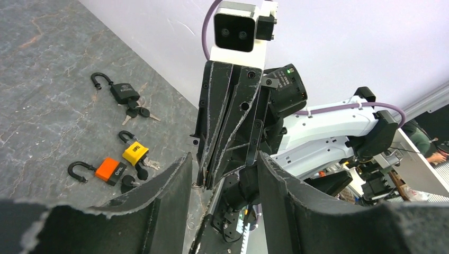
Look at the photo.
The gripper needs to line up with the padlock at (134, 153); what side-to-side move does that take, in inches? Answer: Left 7.6 in.
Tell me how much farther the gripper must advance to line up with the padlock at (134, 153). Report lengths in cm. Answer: 18.4 cm.
